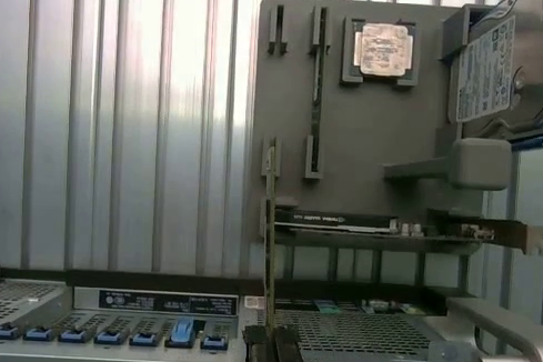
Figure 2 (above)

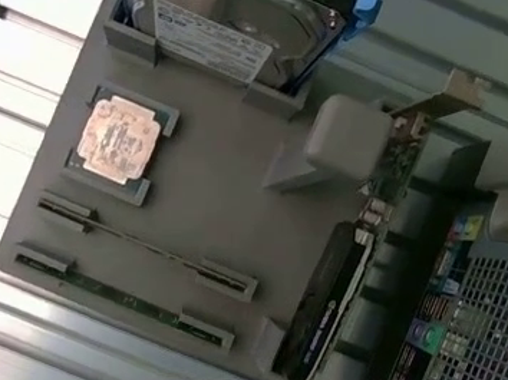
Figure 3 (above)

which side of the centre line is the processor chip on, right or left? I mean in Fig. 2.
right
